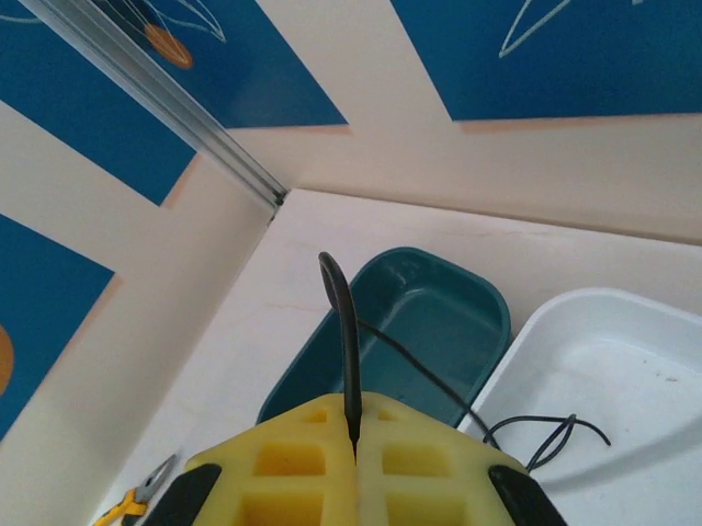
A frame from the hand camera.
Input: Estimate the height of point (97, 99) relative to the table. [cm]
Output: Relative to the table, the height of point (97, 99) is 26.4 cm.
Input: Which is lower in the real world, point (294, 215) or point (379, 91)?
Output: Of point (294, 215) and point (379, 91), point (294, 215) is lower.
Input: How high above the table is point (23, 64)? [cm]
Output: Relative to the table, the height of point (23, 64) is 33.8 cm.
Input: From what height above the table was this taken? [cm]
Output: The lens's height over the table is 37.4 cm.
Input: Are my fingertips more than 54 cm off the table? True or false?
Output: false
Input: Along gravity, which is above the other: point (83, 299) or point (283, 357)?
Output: The one that's higher is point (83, 299).
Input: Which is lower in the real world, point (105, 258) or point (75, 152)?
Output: Of point (105, 258) and point (75, 152), point (105, 258) is lower.
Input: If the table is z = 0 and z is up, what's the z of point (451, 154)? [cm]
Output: Relative to the table, the height of point (451, 154) is 8.4 cm.
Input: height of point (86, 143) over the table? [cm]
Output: Point (86, 143) is 24.5 cm above the table.
